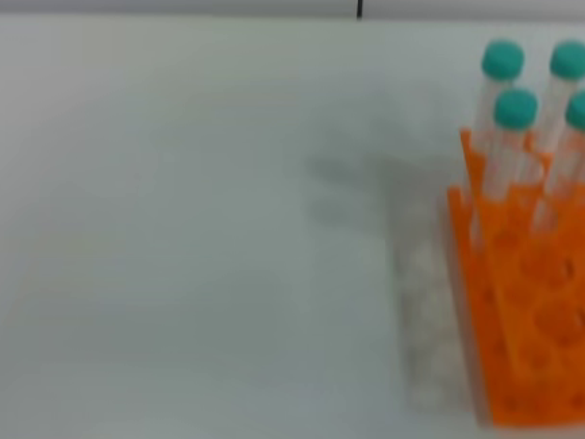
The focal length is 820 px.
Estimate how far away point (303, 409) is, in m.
0.417
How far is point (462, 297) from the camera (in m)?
0.473
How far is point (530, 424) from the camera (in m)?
0.422
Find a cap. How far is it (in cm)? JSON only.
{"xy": [572, 57], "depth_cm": 41.7}
